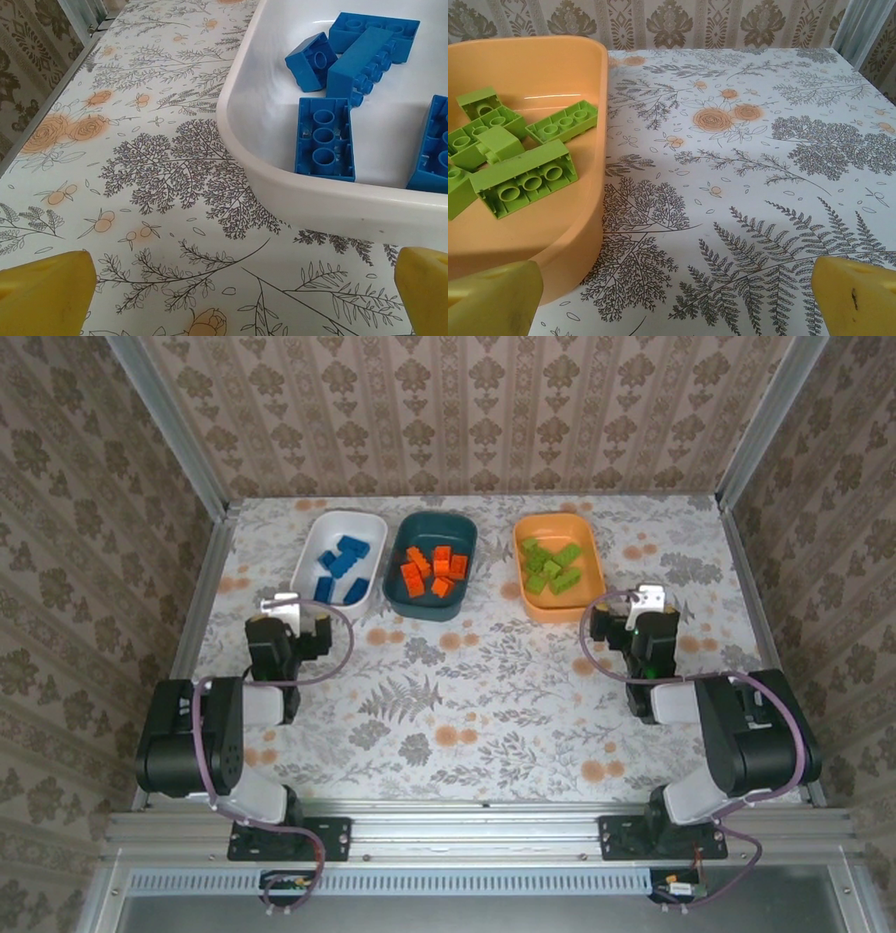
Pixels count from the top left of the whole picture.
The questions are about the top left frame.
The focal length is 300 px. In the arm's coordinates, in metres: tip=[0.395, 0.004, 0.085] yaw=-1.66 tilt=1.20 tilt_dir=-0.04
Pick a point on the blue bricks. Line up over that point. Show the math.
Blue bricks: pixel (324, 136)
Spot straight below the gripper: (262, 320)
Gap right in the picture ≈ 0.046 m
Gap up in the picture ≈ 0.093 m
Picture right, in the arm's axes = (cos(yaw), sin(yaw)) = (cos(-1.66), sin(-1.66)) = (-0.089, -0.996)
Picture up, in the arm's axes = (-sin(yaw), cos(yaw)) = (0.996, -0.089)
Move = gap right · picture right + gap up · picture up = 0.046 · (-0.089, -0.996) + 0.093 · (0.996, -0.089) = (0.089, -0.054) m
Target = tip + move = (0.395, 0.004) + (0.089, -0.054) = (0.484, -0.050) m
Length of the move = √(0.089² + (-0.054)²) = 0.104 m
Lined up before the move (within 0.02 m)? 0.104 ≥ 0.02, so no
